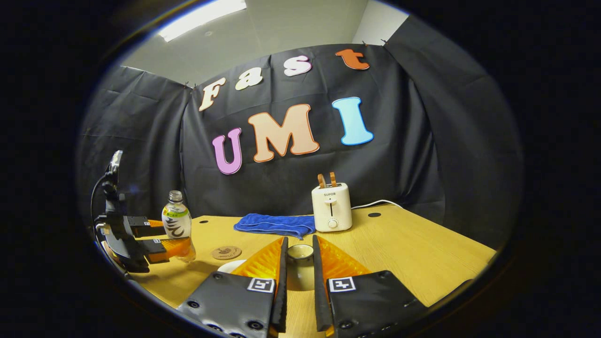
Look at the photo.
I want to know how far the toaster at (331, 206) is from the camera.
47.5cm
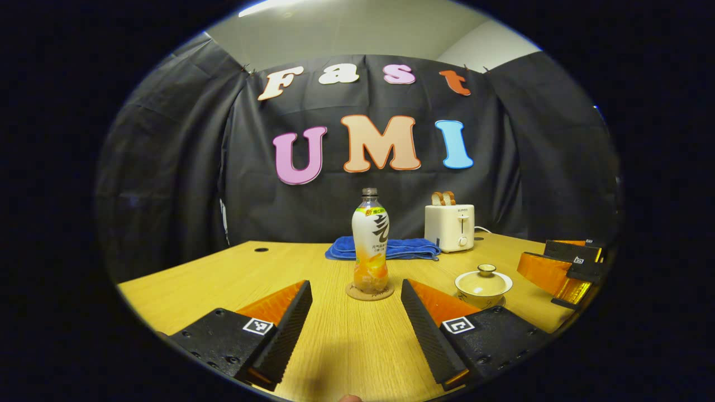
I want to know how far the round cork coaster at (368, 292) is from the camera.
28.2cm
